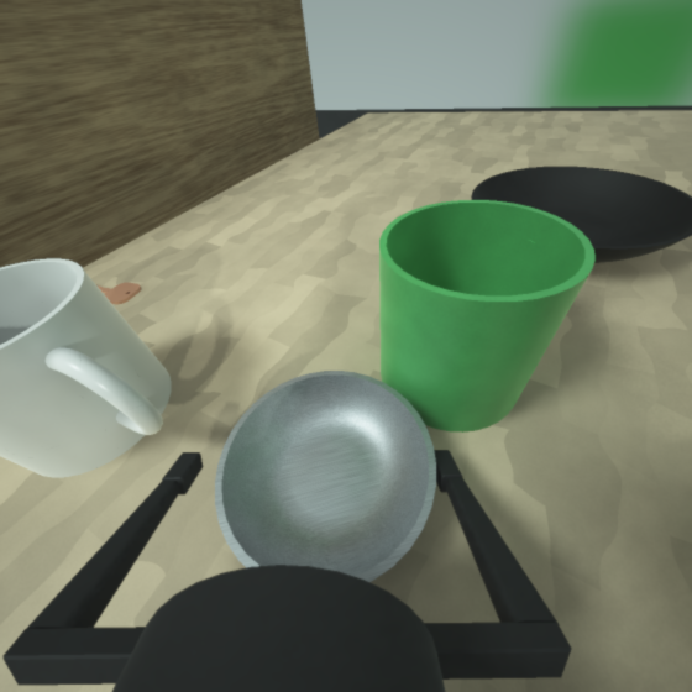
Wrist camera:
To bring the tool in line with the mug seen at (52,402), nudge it left.
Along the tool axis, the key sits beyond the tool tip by 16.6 cm.
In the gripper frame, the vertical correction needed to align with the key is 5.2 cm up.
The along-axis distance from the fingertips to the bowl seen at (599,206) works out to 19.8 cm.
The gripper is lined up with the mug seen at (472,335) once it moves 5.9 cm right and 6.3 cm up.
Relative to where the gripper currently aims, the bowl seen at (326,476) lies 0.4 cm right and 1.2 cm down.
